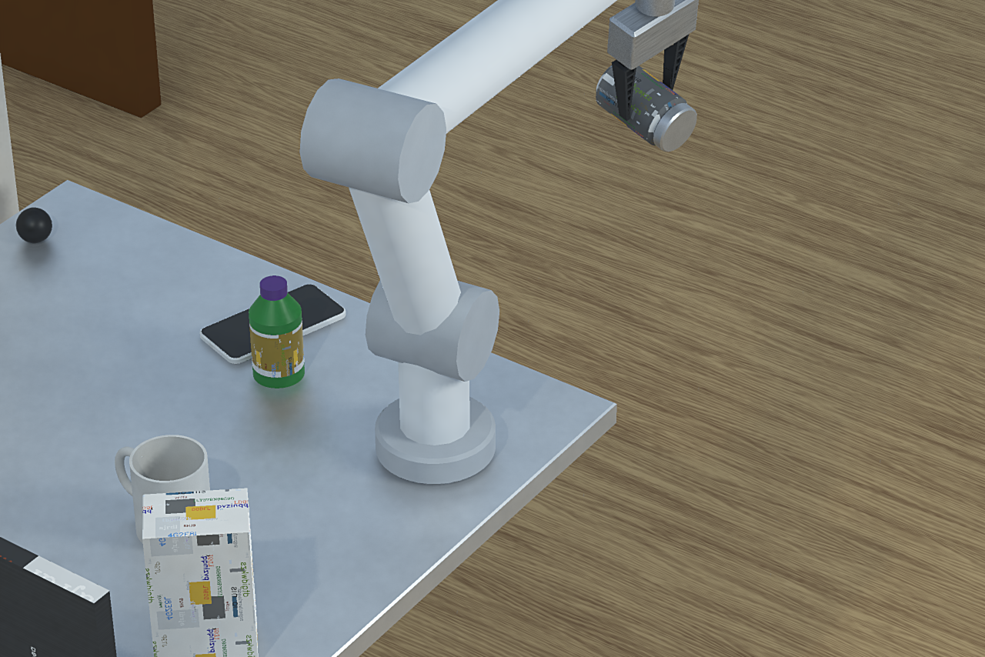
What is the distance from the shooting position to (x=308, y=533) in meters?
3.045

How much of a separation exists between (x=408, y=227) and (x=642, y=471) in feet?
5.792

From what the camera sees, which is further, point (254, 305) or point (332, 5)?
point (332, 5)

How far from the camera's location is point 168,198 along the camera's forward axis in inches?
205.94

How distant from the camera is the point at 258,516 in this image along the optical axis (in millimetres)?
3068

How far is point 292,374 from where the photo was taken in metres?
3.248

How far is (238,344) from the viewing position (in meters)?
3.306

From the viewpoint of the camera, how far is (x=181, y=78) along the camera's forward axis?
18.288 ft

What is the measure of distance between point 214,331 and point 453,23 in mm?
2496

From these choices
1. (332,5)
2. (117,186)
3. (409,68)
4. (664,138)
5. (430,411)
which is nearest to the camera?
(409,68)

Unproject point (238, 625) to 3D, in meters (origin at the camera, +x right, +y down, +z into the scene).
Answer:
(-0.247, 0.289, 2.847)

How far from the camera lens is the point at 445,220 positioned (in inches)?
203.36

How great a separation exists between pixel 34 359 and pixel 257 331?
0.896 ft

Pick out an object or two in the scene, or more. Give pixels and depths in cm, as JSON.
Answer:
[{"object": "ball", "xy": [34, 225], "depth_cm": 346.3}, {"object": "box", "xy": [200, 574], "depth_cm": 280.5}]

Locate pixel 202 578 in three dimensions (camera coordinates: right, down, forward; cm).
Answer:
(-27.8, 23.9, 280.9)

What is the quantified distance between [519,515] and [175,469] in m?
1.490

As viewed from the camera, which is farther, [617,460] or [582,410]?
[617,460]

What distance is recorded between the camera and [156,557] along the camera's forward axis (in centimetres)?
278.9
